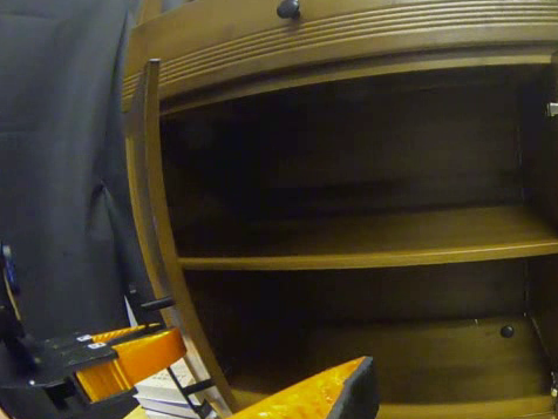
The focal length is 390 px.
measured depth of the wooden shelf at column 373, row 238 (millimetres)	479
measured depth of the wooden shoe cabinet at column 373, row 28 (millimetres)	336
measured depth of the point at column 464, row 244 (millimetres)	382
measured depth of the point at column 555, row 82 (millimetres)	272
